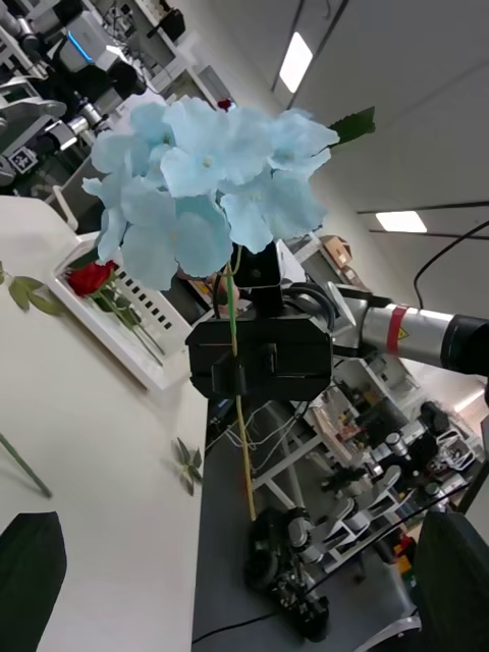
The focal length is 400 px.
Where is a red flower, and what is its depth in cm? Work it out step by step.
Pixel: (89, 279)
Edge pixels: (87, 264), (97, 289)
Size in the image = √((97 − 87)² + (289 − 264)²) = 27 px
True size ≈ 5.7 cm
Depth = focal length × true size ÷ size in the image = 400 × 5.7 ÷ 27 = 84.4 cm
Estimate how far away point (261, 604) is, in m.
2.102
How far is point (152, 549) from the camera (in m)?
0.555
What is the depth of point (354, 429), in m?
3.293
